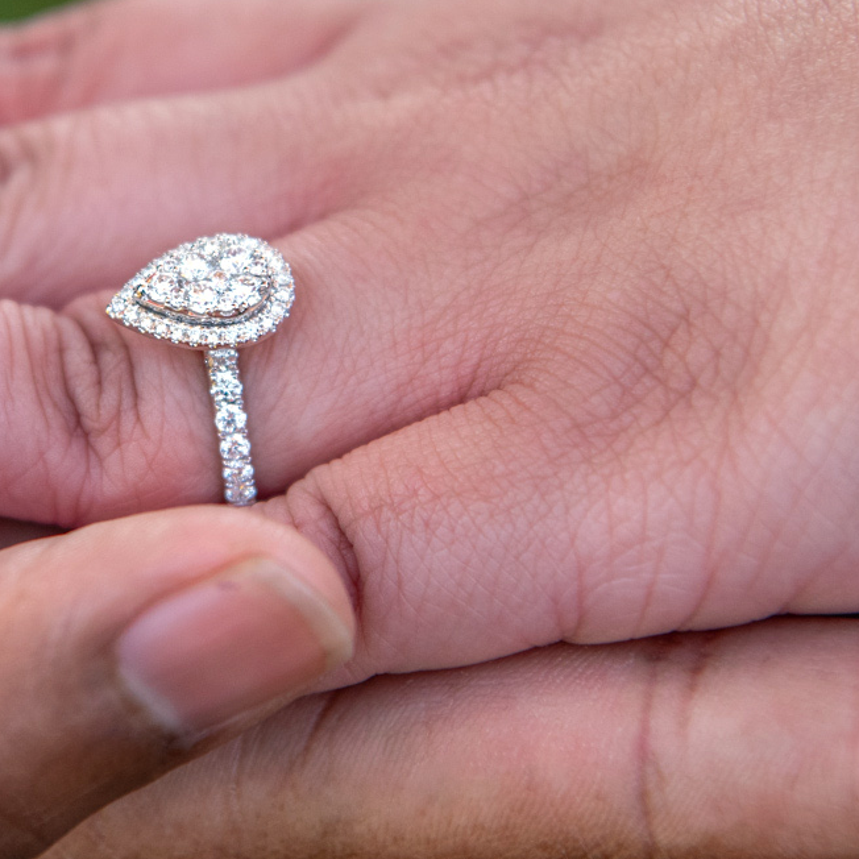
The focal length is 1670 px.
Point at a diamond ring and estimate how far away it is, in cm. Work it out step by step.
Location: (215, 323)
Edge pixels: (199, 239), (244, 503)
Size in the image = sqrt((244 - 199)^2 + (503 - 239)^2) = 268 px
Real size ≈ 2.0 cm
Depth = focal length * real size / size in the image = 1670 * 2.0 / 268 = 12.5 cm
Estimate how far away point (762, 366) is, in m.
0.115
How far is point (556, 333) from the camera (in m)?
0.121
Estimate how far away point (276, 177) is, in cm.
13.9
